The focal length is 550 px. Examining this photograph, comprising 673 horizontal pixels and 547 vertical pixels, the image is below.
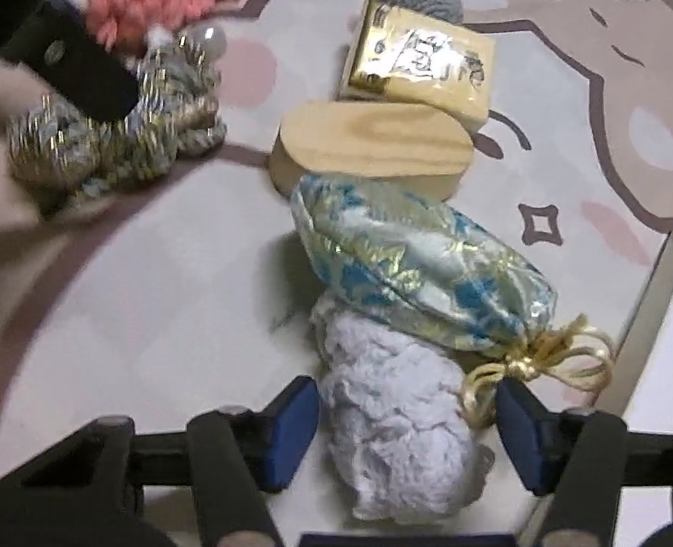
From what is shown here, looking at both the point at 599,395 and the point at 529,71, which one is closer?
the point at 599,395

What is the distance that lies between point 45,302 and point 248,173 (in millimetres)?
99

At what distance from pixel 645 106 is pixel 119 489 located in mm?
404

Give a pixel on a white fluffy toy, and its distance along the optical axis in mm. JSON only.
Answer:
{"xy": [402, 426], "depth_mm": 142}

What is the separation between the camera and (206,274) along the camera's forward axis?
19.6 cm

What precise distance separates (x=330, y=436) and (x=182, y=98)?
0.135 meters

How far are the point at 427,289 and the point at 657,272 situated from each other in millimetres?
155

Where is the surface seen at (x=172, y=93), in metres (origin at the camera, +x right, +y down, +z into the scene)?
(-0.065, -0.068, 0.199)

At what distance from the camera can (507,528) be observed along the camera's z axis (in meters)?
0.165

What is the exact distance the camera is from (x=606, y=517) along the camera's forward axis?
57 millimetres

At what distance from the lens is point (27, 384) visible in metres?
0.154

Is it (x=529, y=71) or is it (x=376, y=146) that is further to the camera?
(x=529, y=71)

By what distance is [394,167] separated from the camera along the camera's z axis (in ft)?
0.742

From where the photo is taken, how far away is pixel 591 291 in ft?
0.783

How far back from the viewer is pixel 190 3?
0.815ft

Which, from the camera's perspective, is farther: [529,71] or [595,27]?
[595,27]

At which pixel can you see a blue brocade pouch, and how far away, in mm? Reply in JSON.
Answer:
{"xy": [424, 270], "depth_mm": 154}

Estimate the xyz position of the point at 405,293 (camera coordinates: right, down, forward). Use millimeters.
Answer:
(19, 6, 154)

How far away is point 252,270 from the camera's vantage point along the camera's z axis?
203 millimetres
